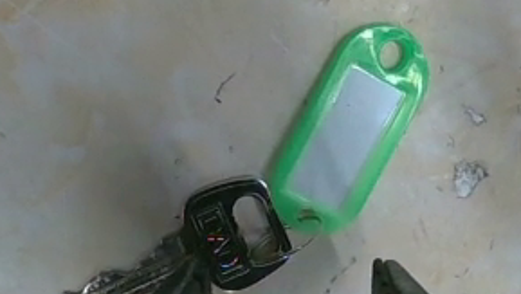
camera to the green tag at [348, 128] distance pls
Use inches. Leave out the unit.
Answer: 6.1
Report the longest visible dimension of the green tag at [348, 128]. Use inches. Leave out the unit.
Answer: 1.9
